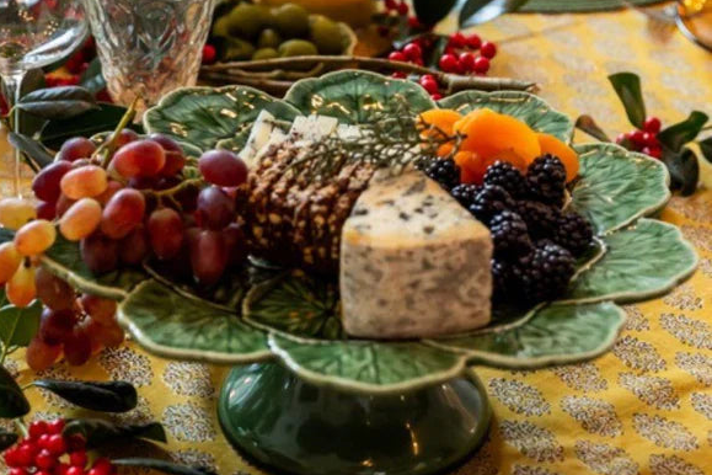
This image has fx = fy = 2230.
In this image, the depth of the surface at (51, 129) is roughly 52.2 in.
In this image, the depth of the drinking glass with etched pattern at pixel (149, 10) is roughly 52.0 in.
In this image, the depth of the blue cheese wedge is roughly 41.7 in.
In this image, the depth of the red grape bunch is roughly 43.0 in.
